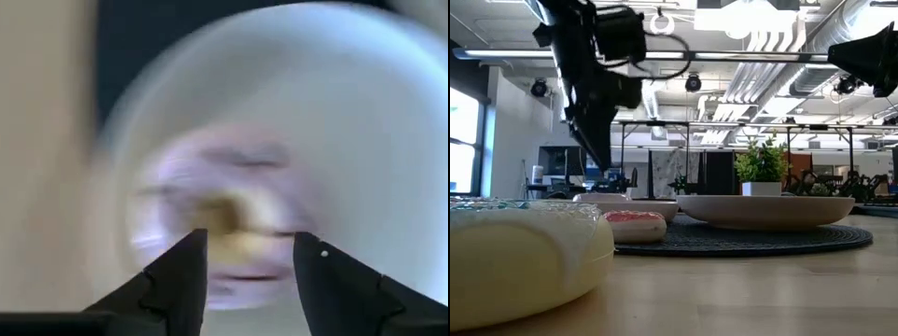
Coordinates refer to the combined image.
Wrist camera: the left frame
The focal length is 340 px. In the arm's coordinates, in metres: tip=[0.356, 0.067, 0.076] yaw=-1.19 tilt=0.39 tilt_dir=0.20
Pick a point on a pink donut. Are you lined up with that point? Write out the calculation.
Pink donut: at (203, 171)
Spot straight below the gripper: (241, 233)
Offset right in the picture: about -0.018 m
Offset up in the picture: about 0.030 m
Picture right, in the arm's axes = (cos(yaw), sin(yaw)) = (cos(-1.19), sin(-1.19)) = (0.372, -0.928)
Picture up, in the arm's axes = (-sin(yaw), cos(yaw)) = (0.928, 0.372)
Move = offset right * picture right + offset up * picture up = -0.018 * (0.372, -0.928) + 0.030 * (0.928, 0.372) = (0.021, 0.028) m
Goal = tip + move = (0.356, 0.067) + (0.021, 0.028) = (0.377, 0.095) m
Distance to move = sqrt(0.021^2 + 0.028^2) = 0.035 m
Lined up (within 0.02 m)? 0.035 >= 0.02, so no
